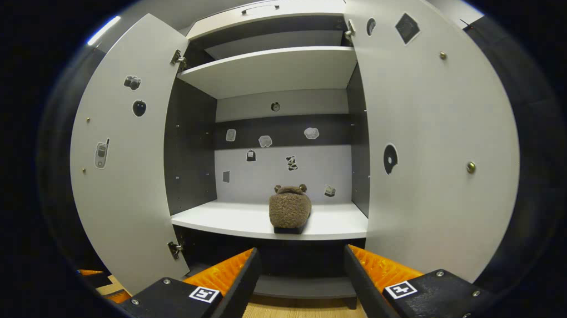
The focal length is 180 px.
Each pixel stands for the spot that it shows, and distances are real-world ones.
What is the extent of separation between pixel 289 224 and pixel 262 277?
24.7 cm

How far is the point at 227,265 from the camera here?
105 mm

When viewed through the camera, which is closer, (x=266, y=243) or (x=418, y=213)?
(x=418, y=213)

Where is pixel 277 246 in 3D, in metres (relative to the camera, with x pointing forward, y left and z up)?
(0.546, 0.026, -0.345)

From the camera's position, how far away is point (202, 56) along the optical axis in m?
0.45

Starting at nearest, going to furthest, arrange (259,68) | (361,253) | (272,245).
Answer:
(361,253)
(259,68)
(272,245)

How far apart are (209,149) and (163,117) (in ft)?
0.81

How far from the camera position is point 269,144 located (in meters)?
0.58

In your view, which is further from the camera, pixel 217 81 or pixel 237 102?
pixel 237 102

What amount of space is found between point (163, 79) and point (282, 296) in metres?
0.64

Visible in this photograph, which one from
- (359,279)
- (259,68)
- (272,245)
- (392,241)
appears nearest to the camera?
(359,279)

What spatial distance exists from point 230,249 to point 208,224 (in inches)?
9.85

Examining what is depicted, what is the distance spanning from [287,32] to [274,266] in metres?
0.77

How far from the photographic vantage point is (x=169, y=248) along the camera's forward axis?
0.31 m

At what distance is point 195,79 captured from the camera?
408mm

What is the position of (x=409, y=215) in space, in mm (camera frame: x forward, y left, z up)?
(139, -129, -65)

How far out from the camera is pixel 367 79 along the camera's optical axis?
0.794 ft

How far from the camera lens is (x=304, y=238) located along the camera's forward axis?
290 millimetres

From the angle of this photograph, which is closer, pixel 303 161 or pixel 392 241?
pixel 392 241

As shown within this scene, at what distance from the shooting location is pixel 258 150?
1.912 ft

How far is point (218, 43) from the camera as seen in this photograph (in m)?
0.42

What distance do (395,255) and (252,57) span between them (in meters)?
0.49

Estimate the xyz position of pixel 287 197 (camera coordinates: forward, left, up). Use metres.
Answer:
(0.292, -0.006, -0.073)
